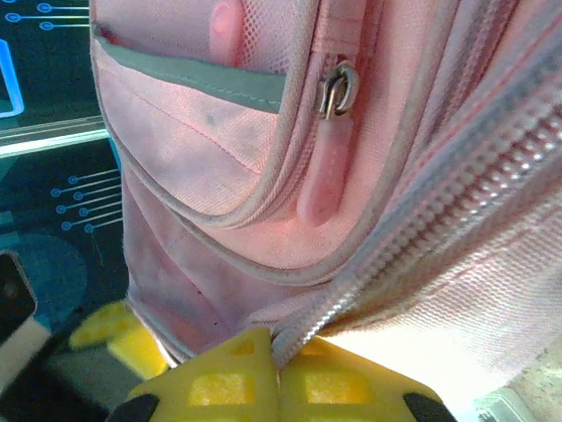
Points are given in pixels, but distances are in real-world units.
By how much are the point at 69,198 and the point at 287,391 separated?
0.873 meters

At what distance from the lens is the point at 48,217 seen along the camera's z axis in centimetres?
78.9

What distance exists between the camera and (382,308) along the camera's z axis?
7.9 centimetres

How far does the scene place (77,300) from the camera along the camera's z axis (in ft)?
2.550

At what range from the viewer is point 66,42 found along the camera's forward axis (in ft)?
1.944

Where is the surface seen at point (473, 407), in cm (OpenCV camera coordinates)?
(9.6, 9.8, 19.7)

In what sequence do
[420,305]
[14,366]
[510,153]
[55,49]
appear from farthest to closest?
1. [55,49]
2. [14,366]
3. [420,305]
4. [510,153]

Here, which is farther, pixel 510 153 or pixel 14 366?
pixel 14 366

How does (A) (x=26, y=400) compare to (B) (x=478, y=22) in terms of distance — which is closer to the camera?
(B) (x=478, y=22)

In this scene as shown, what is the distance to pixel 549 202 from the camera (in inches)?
2.46

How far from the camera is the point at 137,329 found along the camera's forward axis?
0.652 feet

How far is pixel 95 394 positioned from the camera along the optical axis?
20.6 centimetres

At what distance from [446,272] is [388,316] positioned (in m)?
0.016

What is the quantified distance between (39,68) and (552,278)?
29.46 inches

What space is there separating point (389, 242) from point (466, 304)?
0.078 feet

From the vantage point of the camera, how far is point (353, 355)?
76 mm

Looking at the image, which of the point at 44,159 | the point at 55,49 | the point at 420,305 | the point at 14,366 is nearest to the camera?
the point at 420,305

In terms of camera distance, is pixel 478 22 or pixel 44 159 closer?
pixel 478 22

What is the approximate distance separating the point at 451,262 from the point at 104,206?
874mm

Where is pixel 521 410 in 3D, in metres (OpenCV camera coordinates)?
(0.109, 0.091, 0.180)

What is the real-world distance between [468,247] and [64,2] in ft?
2.046

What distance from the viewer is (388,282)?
7.4 centimetres

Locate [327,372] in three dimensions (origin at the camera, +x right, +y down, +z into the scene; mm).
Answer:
(8, 29, 71)
